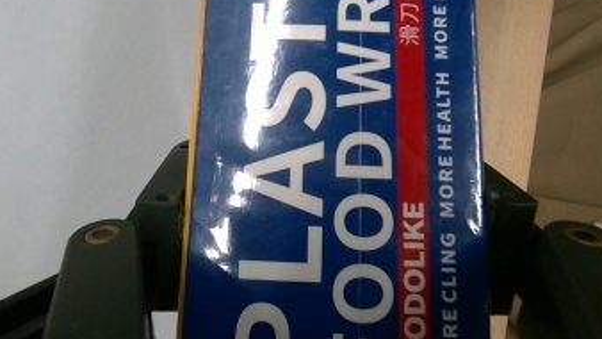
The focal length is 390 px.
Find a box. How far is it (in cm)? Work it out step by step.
Position in the image: (335, 279)
Endpoints: (191, 158), (479, 158)
Apparent span = 479 - 191 = 288 px
Physical span ~ 4.6 cm
Distance = focal length * physical span / apparent span = 390 * 4.6 / 288 = 6.2 cm
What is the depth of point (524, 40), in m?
0.209
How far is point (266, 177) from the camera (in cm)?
6.2
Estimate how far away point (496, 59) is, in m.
0.206
